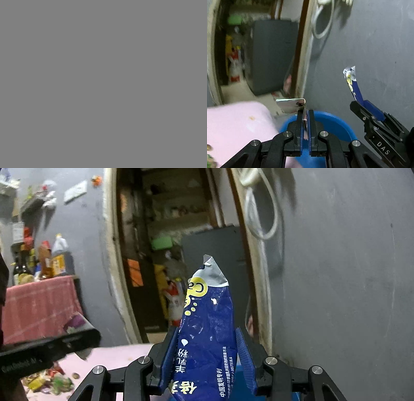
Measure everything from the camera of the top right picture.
The blue plastic bin at pixel 339,124 — depth? (Unit: cm)
Answer:
39 cm
Which object has the greater depth, the grey wall at pixel 388,48 or the pink tabletop at pixel 223,121?
Answer:
the grey wall
For this image, is the spot at pixel 386,106 less than 80 cm away from the camera? Return a boolean.
Answer:
true
